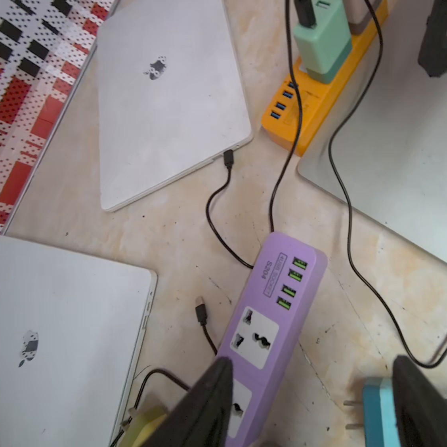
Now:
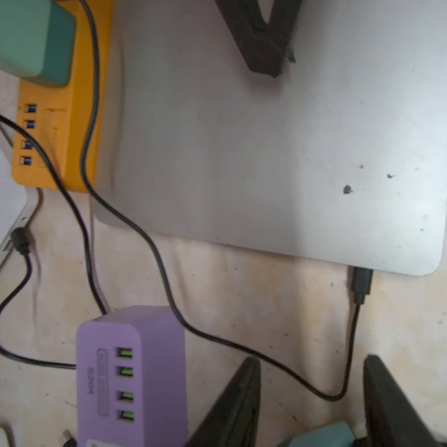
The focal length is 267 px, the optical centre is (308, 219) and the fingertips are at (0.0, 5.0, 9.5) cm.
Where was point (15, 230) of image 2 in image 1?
[228, 150]
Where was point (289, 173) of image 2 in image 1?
out of view
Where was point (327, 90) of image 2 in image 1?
out of view
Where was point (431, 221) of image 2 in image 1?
out of view
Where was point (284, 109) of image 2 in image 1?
out of view
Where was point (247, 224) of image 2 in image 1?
[413, 223]
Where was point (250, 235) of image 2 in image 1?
[412, 231]
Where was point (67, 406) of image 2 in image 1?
[209, 281]
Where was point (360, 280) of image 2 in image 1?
out of view
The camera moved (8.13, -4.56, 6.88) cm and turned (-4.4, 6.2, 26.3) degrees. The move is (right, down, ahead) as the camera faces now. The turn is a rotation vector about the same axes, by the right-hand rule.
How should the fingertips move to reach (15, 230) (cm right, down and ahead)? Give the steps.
Match in image 1: (228, 150)
Lens distortion: small
Corrected for the turn = (228, 150) rotated by (4.4, -6.2, -26.3) degrees = (166, 177)
Shift in x = 166 - 15 = 151 px
Pixels from centre = 166 - 308 = -142 px
Depth = (focal length * move right - pixels from centre * move ahead) / shift = (267 * 8.13 - (-142) * 6.88) / 151 = (2170.71 - (-976.96)) / 151 = 3147.67 / 151 = 20.8 cm
Right of the camera = (x - centre x) * depth / focal length = (15 - 308) * 20.8 / 267 = -22.8 cm
Down from the camera = (y - centre y) * depth / focal length = (230 - 219) * 20.8 / 267 = 0.9 cm
Offset = (right, down, depth) - fingertips = (-22.8, 0.9, 20.8) - (0.0, 5.0, 9.5) = (-22.8, -4.1, 11.3) cm
If I closed now, would that point be between the fingertips? no
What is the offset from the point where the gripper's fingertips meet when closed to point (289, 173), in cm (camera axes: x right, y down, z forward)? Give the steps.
Match in image 1: out of view, so can't triangulate
Depth: about 13.7 cm
Right of the camera: about -1.0 cm
Down from the camera: about -2.2 cm
Offset = (right, down, depth) - fingertips = (-1.0, -2.2, 13.7) - (0.0, 5.0, 9.5) = (-1.0, -7.2, 4.2) cm
If I closed now, would that point be between the fingertips? no
